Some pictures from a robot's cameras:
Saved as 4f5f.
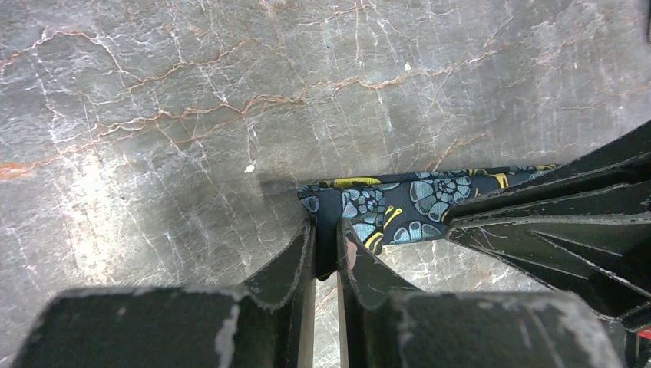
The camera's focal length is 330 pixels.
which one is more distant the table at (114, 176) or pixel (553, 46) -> pixel (553, 46)
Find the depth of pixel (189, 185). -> ~142 millimetres
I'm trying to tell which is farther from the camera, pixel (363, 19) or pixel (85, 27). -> pixel (363, 19)
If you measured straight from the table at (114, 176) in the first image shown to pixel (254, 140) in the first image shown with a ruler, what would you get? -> ~58 millimetres
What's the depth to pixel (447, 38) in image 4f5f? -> ~200 millimetres
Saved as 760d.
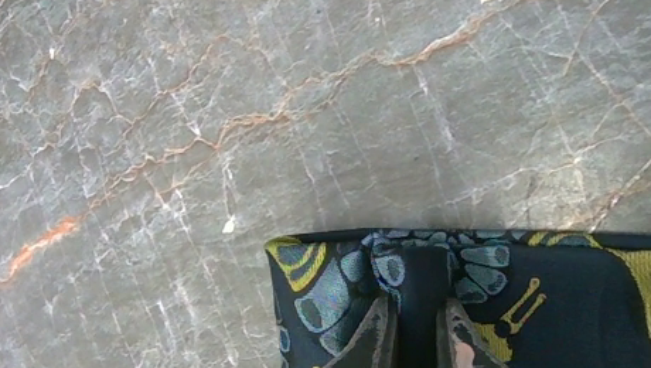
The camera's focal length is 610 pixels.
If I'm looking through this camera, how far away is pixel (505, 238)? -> ~142 millimetres
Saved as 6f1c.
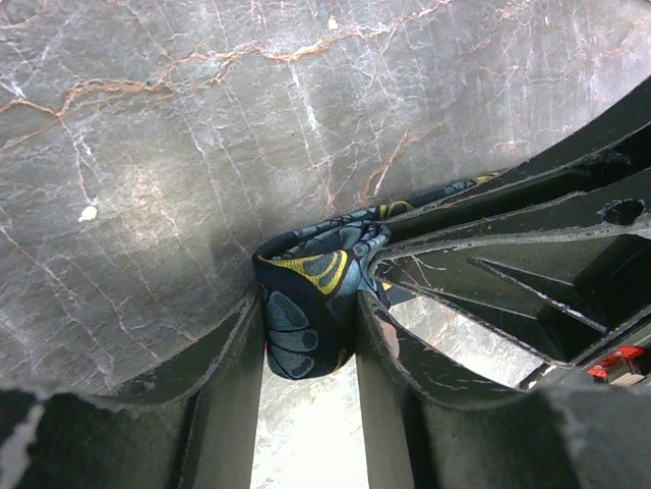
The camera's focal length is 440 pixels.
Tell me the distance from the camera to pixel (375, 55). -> ~174 millimetres
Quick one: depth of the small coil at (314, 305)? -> ~132 millimetres
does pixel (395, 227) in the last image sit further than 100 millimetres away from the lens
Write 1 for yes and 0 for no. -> 1
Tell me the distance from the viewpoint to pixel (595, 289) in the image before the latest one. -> ~126 millimetres
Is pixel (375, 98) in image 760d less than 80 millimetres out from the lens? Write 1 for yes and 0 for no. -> 0
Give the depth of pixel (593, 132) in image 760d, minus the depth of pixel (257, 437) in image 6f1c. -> -28 millimetres
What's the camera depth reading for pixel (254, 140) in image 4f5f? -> ~153 millimetres
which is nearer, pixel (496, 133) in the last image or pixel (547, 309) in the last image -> pixel (547, 309) in the last image
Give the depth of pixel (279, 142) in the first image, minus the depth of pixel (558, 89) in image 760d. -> 22 millimetres
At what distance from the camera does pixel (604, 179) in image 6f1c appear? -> ~144 millimetres
